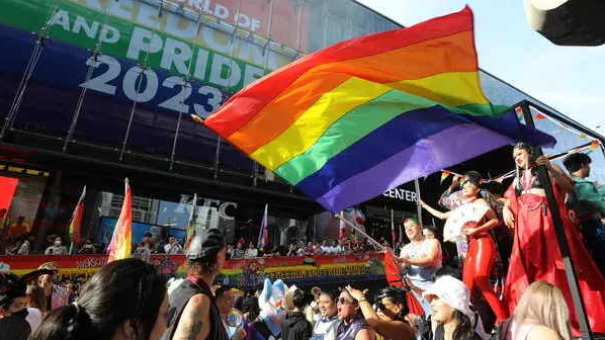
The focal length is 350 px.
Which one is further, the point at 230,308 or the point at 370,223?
the point at 370,223

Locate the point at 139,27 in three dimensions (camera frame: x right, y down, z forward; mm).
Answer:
(-8273, -7189, 17702)

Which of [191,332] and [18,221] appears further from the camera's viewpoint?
[18,221]

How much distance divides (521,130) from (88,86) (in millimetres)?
17512

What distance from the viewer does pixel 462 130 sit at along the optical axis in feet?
12.0

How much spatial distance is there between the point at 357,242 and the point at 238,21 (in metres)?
14.6

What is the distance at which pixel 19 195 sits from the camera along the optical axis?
14.0 metres

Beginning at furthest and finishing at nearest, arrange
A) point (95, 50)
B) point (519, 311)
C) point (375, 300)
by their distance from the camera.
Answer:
1. point (95, 50)
2. point (375, 300)
3. point (519, 311)

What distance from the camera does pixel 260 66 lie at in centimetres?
2083

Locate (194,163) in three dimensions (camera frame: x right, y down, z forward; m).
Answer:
(-5.42, -0.33, 17.57)

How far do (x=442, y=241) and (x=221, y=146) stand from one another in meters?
14.3

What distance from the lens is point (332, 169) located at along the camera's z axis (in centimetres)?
404

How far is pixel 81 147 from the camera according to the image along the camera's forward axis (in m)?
15.1

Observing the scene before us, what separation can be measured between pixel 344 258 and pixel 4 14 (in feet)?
56.7

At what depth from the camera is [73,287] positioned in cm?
856

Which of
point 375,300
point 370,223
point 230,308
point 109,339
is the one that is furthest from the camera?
point 370,223

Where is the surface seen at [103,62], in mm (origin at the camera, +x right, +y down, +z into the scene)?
(-9259, -5013, 16243)

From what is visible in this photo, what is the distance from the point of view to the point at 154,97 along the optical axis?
17.3 m

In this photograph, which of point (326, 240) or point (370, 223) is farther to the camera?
point (370, 223)

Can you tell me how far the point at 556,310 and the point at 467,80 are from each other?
92.4 inches

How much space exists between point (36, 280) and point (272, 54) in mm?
19198

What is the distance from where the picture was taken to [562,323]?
216cm

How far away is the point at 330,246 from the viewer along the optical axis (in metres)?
17.8
